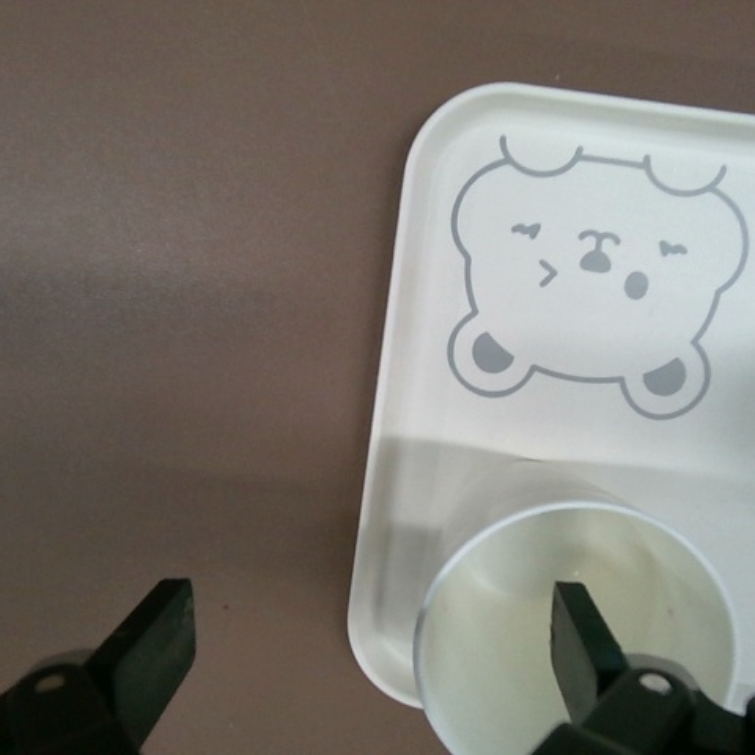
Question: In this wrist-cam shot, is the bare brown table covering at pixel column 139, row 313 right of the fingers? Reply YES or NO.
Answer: NO

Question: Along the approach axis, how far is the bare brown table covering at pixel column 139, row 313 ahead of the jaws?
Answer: 0.068 metres

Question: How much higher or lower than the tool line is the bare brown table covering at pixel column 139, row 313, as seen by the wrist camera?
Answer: up by 0.083 metres

